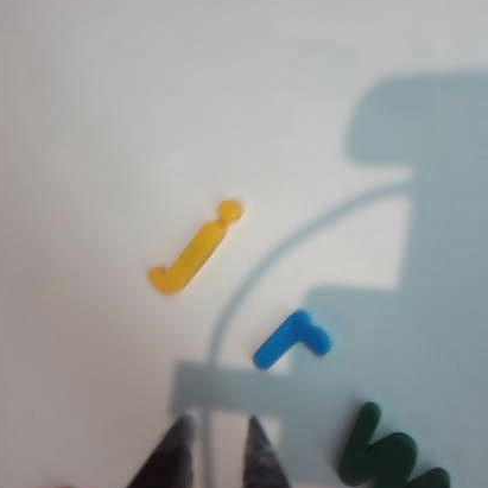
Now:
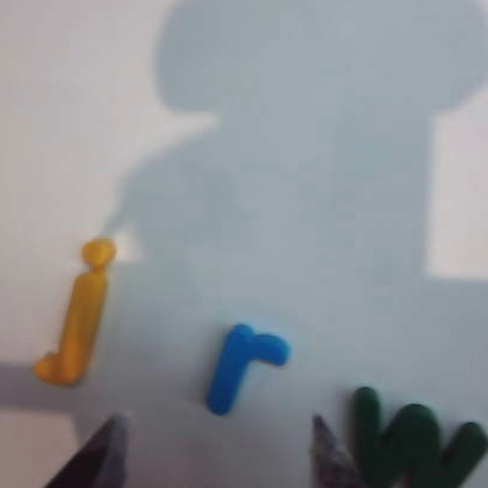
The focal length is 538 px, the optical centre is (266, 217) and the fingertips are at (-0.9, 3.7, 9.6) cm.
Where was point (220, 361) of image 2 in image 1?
[275, 332]
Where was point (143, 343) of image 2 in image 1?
[228, 292]
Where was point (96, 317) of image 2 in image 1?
[206, 257]
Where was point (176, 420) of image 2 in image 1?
[226, 360]
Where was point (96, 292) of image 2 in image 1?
[214, 239]
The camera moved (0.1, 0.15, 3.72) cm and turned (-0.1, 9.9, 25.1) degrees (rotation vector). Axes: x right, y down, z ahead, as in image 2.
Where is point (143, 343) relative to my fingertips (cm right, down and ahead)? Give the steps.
Match in image 1: (228, 292)
Lens distortion: small
Corrected for the turn = (228, 292) rotated by (0.1, -9.9, -25.1) degrees = (172, 322)
Disparity in x = 172 - 143 = 29 px
Pixels from centre = 172 - 266 = -94 px
Depth = (focal length * move right - pixels from centre * move ahead) / disparity = (538 * 0.1 - (-94) * 3.72) / 29 = (53.8 - (-349.68)) / 29 = 403.48 / 29 = 13.9 cm
Right of the camera = (x - centre x) * depth / focal length = (143 - 266) * 13.9 / 538 = -3.2 cm
Down from the camera = (y - centre y) * depth / focal length = (343 - 217) * 13.9 / 538 = 3.3 cm
From the fingertips = (right, down, depth) - fingertips = (-3.2, 3.3, 13.9) - (-0.9, 3.7, 9.6) = (-2.3, -0.4, 4.3) cm
Would closing now pinch that exact spot? no
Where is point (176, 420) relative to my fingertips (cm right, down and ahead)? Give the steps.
Match in image 1: (226, 360)
Lens distortion: small
Corrected for the turn = (226, 360) rotated by (0.1, -9.9, -25.1) degrees = (200, 385)
Disparity in y = 385 - 420 = -35 px
Pixels from centre = 385 - 217 = 168 px
Depth = (focal length * move down - pixels from centre * move ahead) / disparity = (538 * 0.15 - 168 * 3.72) / (-35) = (80.7 - 624.96) / (-35) = -544.26 / (-35) = 15.6 cm
Right of the camera = (x - centre x) * depth / focal length = (176 - 266) * 15.6 / 538 = -2.6 cm
Down from the camera = (y - centre y) * depth / focal length = (420 - 217) * 15.6 / 538 = 5.9 cm
From the fingertips = (right, down, depth) - fingertips = (-2.6, 5.9, 15.6) - (-0.9, 3.7, 9.6) = (-1.7, 2.2, 6.0) cm
Would closing now pinch that exact spot? no
